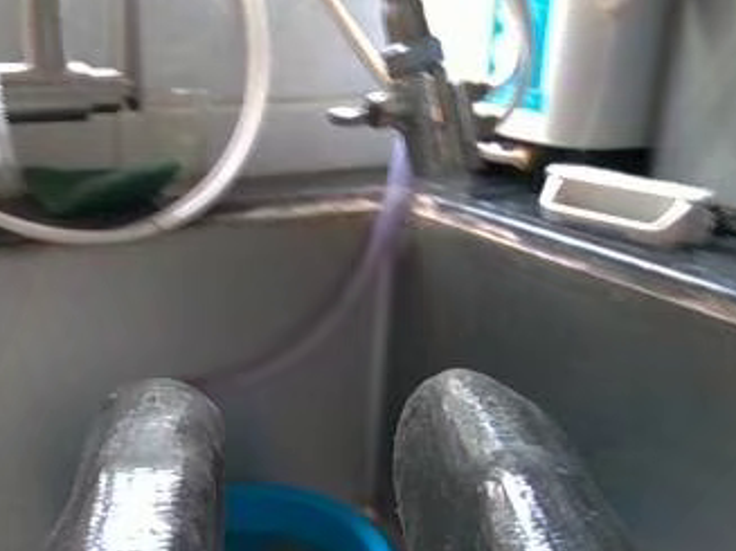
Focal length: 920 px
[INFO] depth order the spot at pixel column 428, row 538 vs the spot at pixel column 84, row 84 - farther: the spot at pixel column 84, row 84
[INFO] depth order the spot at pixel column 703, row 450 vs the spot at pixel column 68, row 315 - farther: the spot at pixel column 68, row 315
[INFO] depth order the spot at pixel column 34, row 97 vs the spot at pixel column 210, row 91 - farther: the spot at pixel column 210, row 91
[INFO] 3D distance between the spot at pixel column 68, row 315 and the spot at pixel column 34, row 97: 111mm
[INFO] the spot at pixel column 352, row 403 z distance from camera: 563mm
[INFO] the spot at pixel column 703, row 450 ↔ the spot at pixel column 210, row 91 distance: 319mm
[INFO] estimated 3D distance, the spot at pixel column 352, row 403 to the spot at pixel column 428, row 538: 479mm
